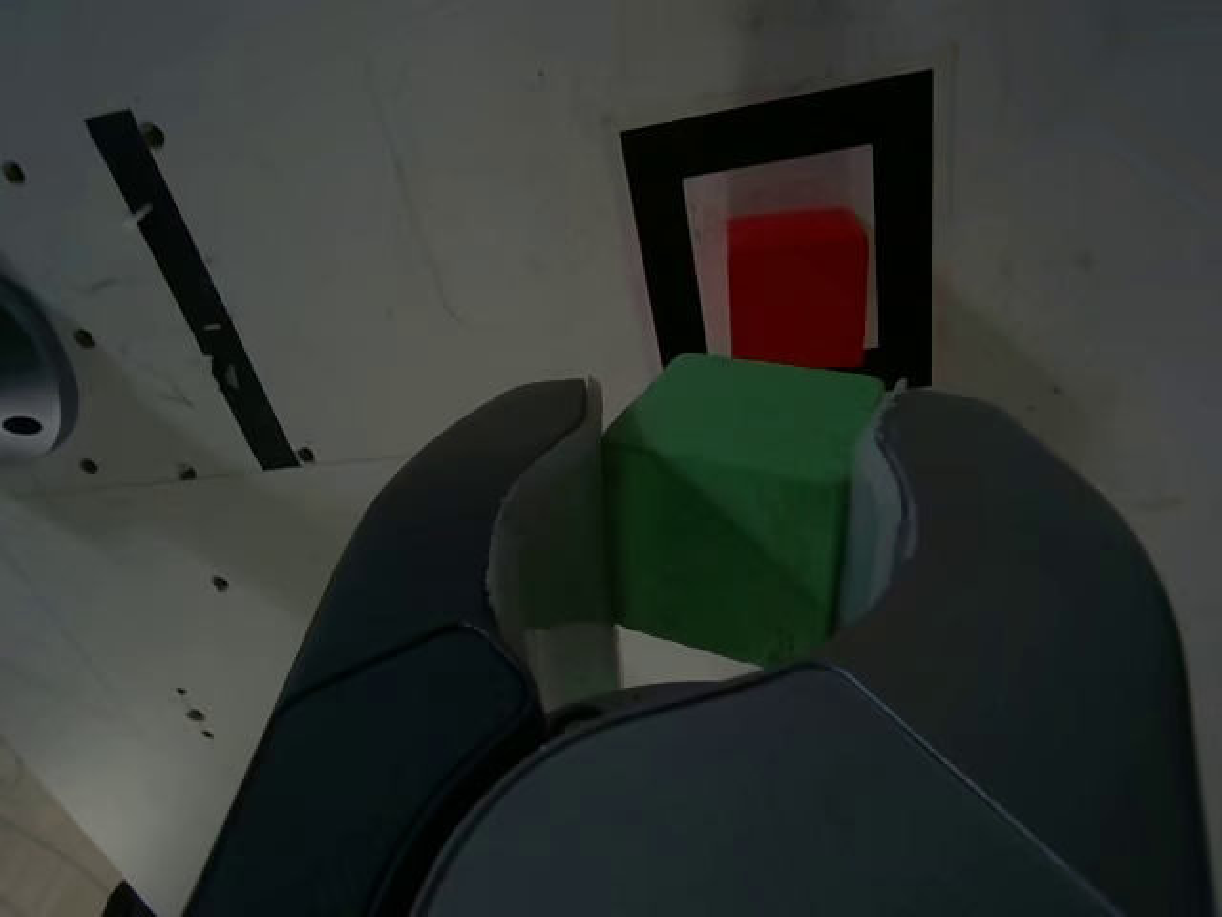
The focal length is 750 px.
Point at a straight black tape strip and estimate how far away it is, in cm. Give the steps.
Location: (117, 132)
Edges: (106, 115), (282, 467)
Size in pixels = sqrt((282 - 106)^2 + (467 - 115)^2) = 394 px
Real size: about 14.9 cm
Distance from the camera = focal length * real size / size in pixels = 750 * 14.9 / 394 = 28.4 cm
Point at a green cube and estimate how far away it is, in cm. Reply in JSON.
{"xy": [757, 593], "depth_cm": 10.9}
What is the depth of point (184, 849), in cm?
53.0
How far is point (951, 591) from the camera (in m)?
0.066
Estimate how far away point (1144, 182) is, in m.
0.231
